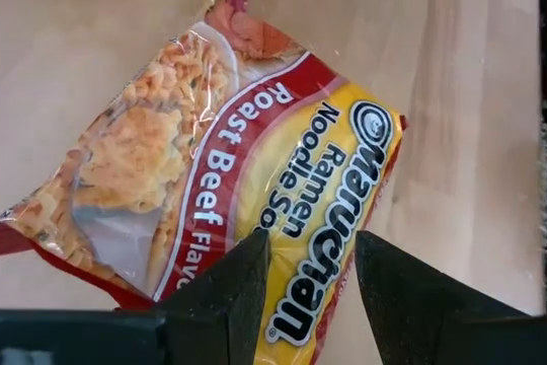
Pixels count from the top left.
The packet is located 4.3 cm from the end effector's fingertips.
